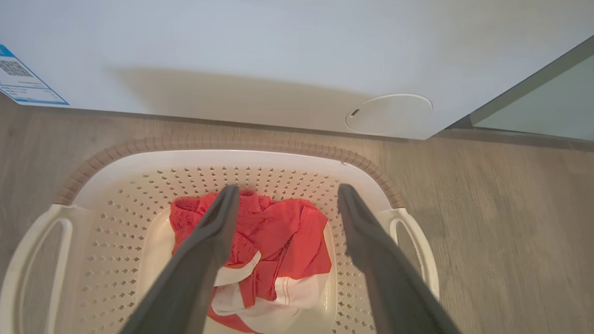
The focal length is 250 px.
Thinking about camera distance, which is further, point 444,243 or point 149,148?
point 444,243

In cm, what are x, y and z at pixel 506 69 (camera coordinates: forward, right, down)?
(25.2, 22.0, -10.2)

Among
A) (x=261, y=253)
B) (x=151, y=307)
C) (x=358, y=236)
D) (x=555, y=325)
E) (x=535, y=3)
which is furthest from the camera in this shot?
(x=555, y=325)

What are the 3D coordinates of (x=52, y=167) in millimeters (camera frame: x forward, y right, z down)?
(337, -345, 1)

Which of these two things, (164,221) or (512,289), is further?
(512,289)

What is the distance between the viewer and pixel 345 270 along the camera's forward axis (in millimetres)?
324

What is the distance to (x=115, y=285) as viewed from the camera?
26.9cm

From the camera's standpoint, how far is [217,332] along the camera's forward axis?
0.304 metres

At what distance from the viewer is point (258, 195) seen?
0.341 metres

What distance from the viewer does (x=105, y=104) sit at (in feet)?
1.081

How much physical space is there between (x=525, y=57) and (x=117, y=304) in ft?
1.641

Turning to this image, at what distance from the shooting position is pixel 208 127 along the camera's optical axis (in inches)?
15.40

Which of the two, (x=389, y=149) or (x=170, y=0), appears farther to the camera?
(x=389, y=149)

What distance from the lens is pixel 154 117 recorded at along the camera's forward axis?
378 mm

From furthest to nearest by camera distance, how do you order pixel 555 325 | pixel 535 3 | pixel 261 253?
pixel 555 325 > pixel 261 253 > pixel 535 3

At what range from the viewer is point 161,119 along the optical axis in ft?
1.245

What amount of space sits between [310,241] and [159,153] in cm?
20.8

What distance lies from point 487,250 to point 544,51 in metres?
0.341

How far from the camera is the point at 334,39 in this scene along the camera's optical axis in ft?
0.724

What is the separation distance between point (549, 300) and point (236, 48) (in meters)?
0.650

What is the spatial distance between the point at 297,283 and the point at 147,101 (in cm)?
30.6

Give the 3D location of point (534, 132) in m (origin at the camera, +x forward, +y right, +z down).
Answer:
(0.417, 0.411, -0.060)

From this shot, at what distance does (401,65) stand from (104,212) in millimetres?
331
